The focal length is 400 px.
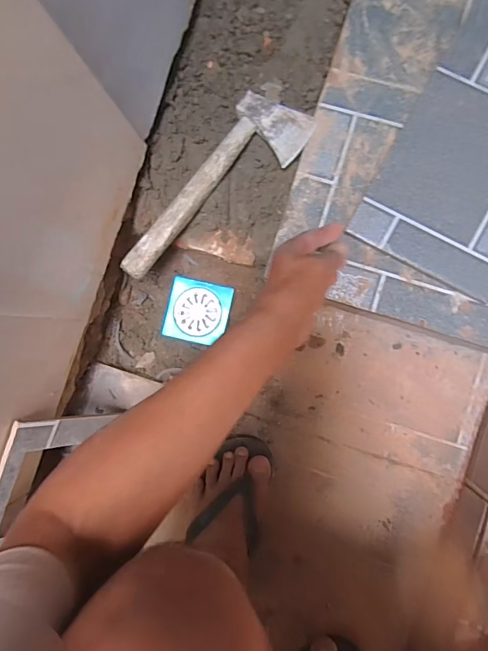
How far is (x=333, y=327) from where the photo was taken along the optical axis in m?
0.615

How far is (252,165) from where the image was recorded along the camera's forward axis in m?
0.573

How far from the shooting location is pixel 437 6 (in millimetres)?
529

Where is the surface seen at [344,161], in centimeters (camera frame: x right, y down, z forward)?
(13.9, -22.7, 53.9)

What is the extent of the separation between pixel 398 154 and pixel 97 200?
1.299ft

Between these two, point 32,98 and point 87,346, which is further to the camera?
point 87,346

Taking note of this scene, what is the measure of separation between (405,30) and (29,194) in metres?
0.535

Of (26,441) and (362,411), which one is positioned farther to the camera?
(362,411)

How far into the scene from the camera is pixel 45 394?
0.516 metres

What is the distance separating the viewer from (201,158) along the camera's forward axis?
58.6cm

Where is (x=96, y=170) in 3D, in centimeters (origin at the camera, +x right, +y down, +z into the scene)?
(-16.9, -17.9, 46.2)

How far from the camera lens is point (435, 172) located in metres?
0.515

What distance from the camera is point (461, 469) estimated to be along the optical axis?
58.6 cm

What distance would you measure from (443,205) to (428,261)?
0.251ft

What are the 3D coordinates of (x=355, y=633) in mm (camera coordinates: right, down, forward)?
(173, 473, 609)

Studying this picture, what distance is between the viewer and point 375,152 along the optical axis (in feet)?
1.754

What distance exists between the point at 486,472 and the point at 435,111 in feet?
1.634

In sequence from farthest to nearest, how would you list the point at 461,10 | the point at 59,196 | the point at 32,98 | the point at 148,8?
the point at 461,10
the point at 148,8
the point at 59,196
the point at 32,98

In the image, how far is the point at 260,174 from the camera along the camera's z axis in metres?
0.571

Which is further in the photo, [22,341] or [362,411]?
[362,411]

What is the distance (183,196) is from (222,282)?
15.7cm

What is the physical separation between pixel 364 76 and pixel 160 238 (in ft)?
1.188

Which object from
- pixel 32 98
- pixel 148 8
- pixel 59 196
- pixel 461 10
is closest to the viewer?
pixel 32 98
